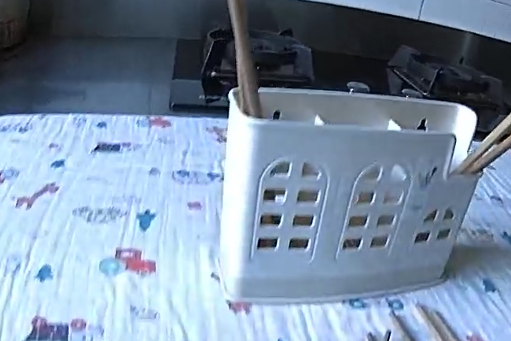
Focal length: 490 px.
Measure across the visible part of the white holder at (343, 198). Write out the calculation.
Real size ≈ 15.7 cm
Edges: (345, 298), (355, 93)
Apparent size = √((355 - 345)² + (298 - 93)²) = 205 px
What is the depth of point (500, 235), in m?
0.51
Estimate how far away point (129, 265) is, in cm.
36.5
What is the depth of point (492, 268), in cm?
45.2
